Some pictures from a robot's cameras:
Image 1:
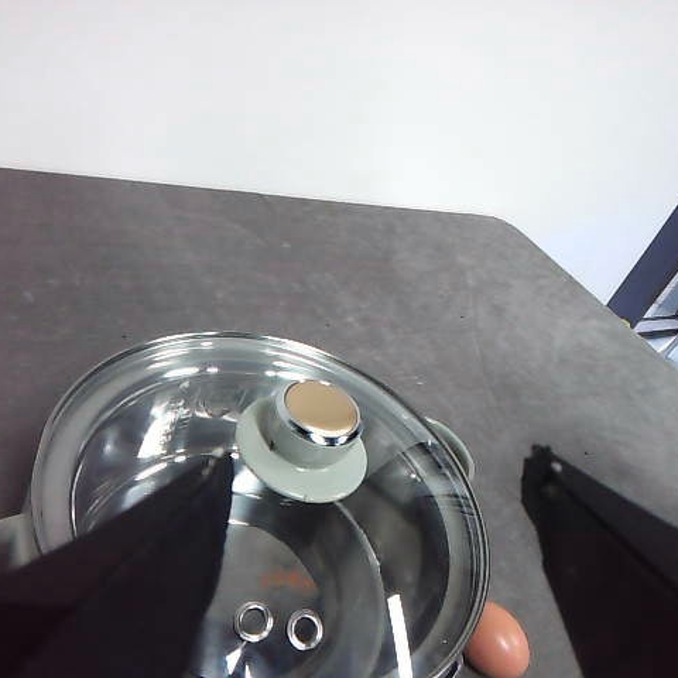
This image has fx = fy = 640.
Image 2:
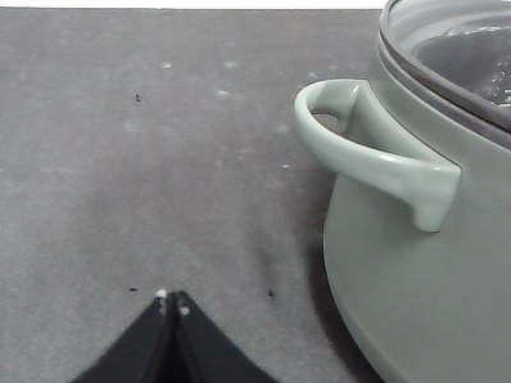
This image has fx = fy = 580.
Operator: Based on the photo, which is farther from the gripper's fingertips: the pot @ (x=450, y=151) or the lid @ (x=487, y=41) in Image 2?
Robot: lid
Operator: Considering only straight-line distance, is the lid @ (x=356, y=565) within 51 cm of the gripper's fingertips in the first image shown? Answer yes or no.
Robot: yes
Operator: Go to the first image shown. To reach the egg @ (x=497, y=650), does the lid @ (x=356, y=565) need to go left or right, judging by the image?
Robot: right
